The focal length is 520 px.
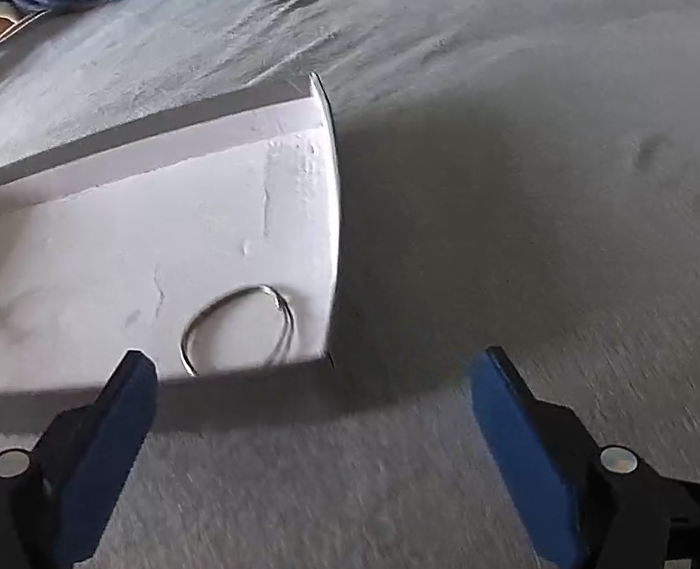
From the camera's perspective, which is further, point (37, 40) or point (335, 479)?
point (37, 40)

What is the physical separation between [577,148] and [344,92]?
16.4 centimetres

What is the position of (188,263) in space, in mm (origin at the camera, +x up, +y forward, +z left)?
(9, 238, 76)

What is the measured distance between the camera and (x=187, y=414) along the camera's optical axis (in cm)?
16.5

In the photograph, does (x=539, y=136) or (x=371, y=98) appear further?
(x=371, y=98)

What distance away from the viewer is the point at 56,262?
10.38 inches

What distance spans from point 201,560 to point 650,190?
235 mm

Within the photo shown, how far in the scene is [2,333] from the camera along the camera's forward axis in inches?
9.19

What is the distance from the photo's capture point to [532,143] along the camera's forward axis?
252 mm

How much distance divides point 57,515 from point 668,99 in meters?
0.331

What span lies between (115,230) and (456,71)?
241mm

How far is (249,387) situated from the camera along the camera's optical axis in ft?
0.497

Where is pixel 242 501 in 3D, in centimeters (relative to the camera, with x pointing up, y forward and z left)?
(-7.2, 15.7, 3.4)

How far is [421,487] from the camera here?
0.492ft

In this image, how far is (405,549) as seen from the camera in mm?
137

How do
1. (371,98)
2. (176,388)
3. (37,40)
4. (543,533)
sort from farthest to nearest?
(37,40)
(371,98)
(176,388)
(543,533)

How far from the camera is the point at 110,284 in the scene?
0.240 metres
